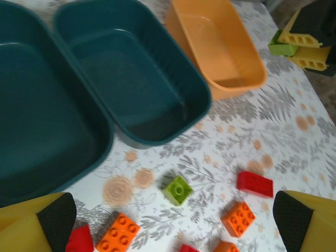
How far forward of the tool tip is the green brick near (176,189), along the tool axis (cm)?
16.2 centimeters

